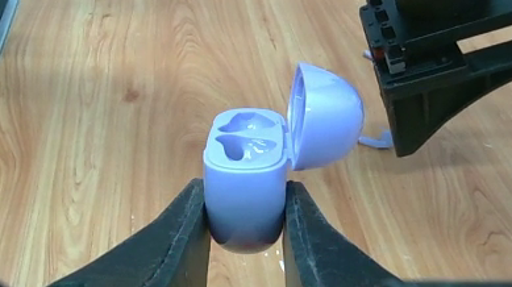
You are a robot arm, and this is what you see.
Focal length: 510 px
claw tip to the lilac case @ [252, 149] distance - 3 cm
